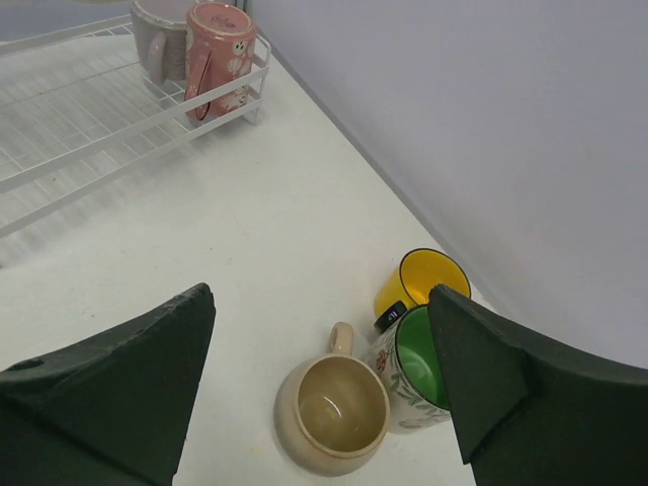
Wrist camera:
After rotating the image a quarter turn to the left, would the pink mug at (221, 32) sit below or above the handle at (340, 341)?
below
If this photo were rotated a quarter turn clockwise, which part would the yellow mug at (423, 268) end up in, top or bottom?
bottom
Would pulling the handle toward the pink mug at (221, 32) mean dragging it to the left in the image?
yes
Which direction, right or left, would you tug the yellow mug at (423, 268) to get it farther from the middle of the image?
right
